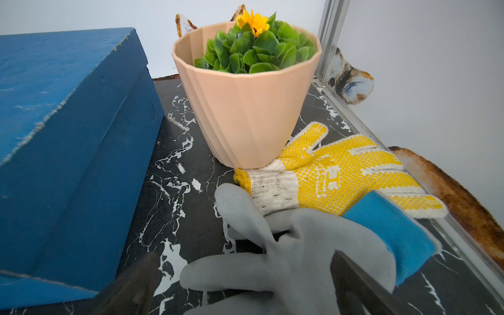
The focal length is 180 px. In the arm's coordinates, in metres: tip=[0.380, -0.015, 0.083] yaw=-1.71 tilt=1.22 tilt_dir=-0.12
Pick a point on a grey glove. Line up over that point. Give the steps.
Grey glove: at (300, 259)
Going straight down, the gripper lands at: (247, 278)
Offset right in the image ≈ 0.040 m
Offset up in the image ≈ 0.013 m
Image right, in the arm's axes = (cos(yaw), sin(yaw)) = (cos(-1.71), sin(-1.71)) = (-0.139, -0.990)
Image up, in the arm's axes = (-sin(yaw), cos(yaw)) = (0.990, -0.139)
Move = offset right × image right + offset up × image up = 0.040 × (-0.139, -0.990) + 0.013 × (0.990, -0.139) = (0.007, -0.041) m
Goal = tip + move = (0.380, -0.015) + (0.007, -0.041) = (0.387, -0.056) m
Length of the move = √(0.007² + (-0.041)²) = 0.042 m
Already lined up (within 0.02 m)? 0.042 ≥ 0.02, so no
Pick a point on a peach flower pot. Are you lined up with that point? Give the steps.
Peach flower pot: at (246, 95)
Going straight down, the gripper lands at: (247, 278)
Offset right in the image ≈ 0.000 m
Offset up in the image ≈ 0.095 m
Image right, in the arm's axes = (cos(yaw), sin(yaw)) = (cos(-1.71), sin(-1.71)) = (-0.139, -0.990)
Image up, in the arm's axes = (-sin(yaw), cos(yaw)) = (0.990, -0.139)
Move = offset right × image right + offset up × image up = 0.000 × (-0.139, -0.990) + 0.095 × (0.990, -0.139) = (0.094, -0.013) m
Goal = tip + move = (0.380, -0.015) + (0.094, -0.013) = (0.474, -0.028) m
Length of the move = √(0.094² + (-0.013)²) = 0.095 m
Lined up (within 0.02 m)? 0.095 ≥ 0.02, so no
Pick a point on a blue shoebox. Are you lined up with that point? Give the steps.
Blue shoebox: at (68, 136)
Going straight down, the gripper lands at: (247, 278)
Offset right in the image ≈ -0.120 m
Offset up in the image ≈ 0.062 m
Image right, in the arm's axes = (cos(yaw), sin(yaw)) = (cos(-1.71), sin(-1.71)) = (-0.139, -0.990)
Image up, in the arm's axes = (-sin(yaw), cos(yaw)) = (0.990, -0.139)
Move = offset right × image right + offset up × image up = -0.120 × (-0.139, -0.990) + 0.062 × (0.990, -0.139) = (0.078, 0.110) m
Goal = tip + move = (0.380, -0.015) + (0.078, 0.110) = (0.458, 0.095) m
Length of the move = √(0.078² + 0.110²) = 0.135 m
Lined up (within 0.02 m)? 0.135 ≥ 0.02, so no
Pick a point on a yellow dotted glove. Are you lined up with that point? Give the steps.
Yellow dotted glove: at (340, 177)
Going straight down, the gripper lands at: (247, 278)
Offset right in the image ≈ 0.104 m
Offset up in the image ≈ 0.094 m
Image right, in the arm's axes = (cos(yaw), sin(yaw)) = (cos(-1.71), sin(-1.71)) = (-0.139, -0.990)
Image up, in the arm's axes = (-sin(yaw), cos(yaw)) = (0.990, -0.139)
Move = offset right × image right + offset up × image up = 0.104 × (-0.139, -0.990) + 0.094 × (0.990, -0.139) = (0.079, -0.116) m
Goal = tip + move = (0.380, -0.015) + (0.079, -0.116) = (0.459, -0.131) m
Length of the move = √(0.079² + (-0.116)²) = 0.140 m
Lined up (within 0.02 m)? 0.140 ≥ 0.02, so no
